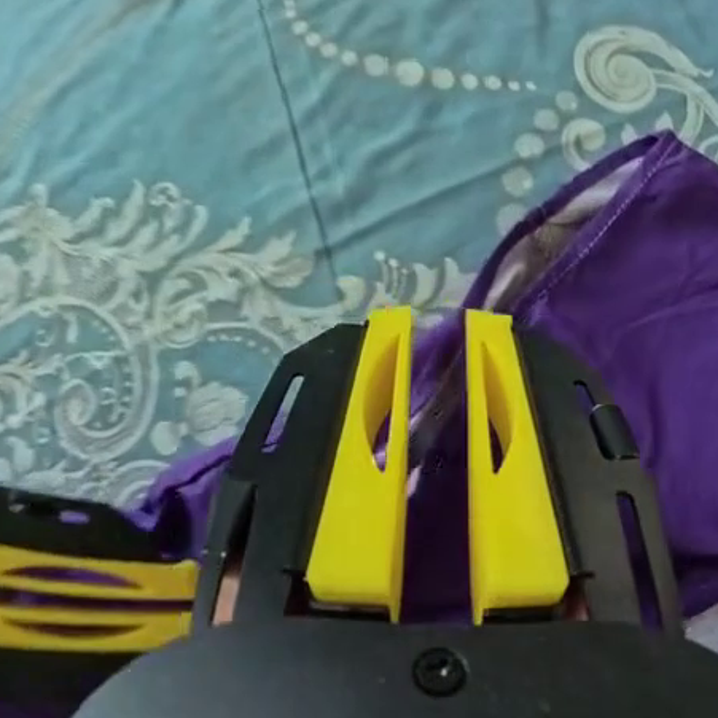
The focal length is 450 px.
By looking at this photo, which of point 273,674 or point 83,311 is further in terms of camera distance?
point 83,311

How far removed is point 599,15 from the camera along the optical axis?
0.24 m

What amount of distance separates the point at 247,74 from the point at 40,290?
0.675 ft

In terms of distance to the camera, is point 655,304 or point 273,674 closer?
point 273,674

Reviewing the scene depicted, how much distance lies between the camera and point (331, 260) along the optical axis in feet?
0.85

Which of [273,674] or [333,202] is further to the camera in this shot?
[333,202]

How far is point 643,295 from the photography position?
0.22 meters

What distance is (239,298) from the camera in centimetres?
26.4

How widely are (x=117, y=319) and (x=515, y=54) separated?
12.46 inches

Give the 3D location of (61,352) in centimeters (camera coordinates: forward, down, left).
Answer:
(27.6, -0.1, 20.5)

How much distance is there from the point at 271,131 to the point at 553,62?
197 mm

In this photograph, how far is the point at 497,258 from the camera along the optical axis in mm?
236

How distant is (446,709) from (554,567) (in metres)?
0.03

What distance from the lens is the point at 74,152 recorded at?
0.905 ft

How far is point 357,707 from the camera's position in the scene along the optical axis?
0.145 ft

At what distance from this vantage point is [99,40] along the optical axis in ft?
0.91

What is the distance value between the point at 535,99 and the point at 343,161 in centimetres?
13.4

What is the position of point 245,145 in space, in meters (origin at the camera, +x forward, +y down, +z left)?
(0.263, -0.132, 0.076)

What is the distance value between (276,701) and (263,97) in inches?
12.05

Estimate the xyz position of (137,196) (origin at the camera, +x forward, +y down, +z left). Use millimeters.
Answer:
(271, -103, 150)

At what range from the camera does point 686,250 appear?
0.22 meters
